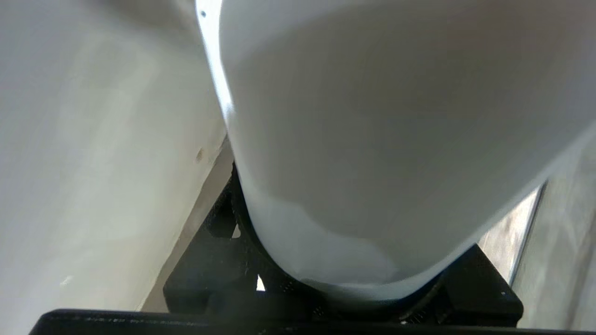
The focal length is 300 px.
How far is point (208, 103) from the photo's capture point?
30.5 cm

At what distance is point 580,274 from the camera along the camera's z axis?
342mm

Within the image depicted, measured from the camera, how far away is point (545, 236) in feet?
1.070

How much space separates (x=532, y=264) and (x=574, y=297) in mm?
77

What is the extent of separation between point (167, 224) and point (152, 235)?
0.020 metres

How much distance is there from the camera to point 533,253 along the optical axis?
320 mm

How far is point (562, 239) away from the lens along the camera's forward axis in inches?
13.19

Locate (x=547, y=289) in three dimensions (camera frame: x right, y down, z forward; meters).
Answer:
(0.273, 0.134, 0.325)

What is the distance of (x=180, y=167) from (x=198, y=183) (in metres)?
0.044

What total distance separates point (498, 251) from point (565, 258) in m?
0.090

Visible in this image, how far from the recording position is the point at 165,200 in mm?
310

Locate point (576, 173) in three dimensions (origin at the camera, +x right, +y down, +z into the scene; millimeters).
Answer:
(318, 6, 338)

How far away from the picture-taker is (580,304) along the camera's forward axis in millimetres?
336

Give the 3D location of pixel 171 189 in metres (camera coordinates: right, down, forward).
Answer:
(-0.133, 0.022, 0.310)

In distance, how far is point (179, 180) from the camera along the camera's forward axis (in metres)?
0.315

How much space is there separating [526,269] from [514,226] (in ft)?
0.152

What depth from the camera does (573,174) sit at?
337 millimetres
